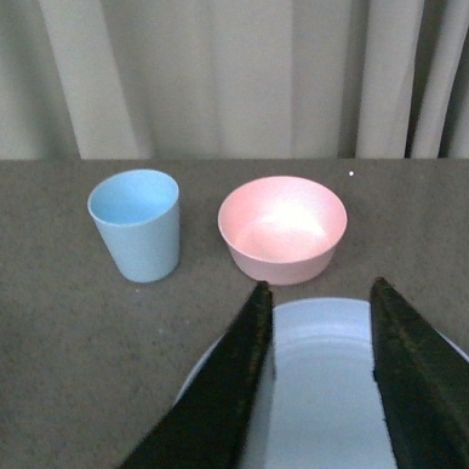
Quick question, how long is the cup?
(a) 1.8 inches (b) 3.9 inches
(b)
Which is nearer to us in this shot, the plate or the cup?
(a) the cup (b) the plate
(b)
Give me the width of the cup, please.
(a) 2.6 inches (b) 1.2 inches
(a)
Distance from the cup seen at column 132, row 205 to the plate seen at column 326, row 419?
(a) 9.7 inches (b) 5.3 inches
(a)
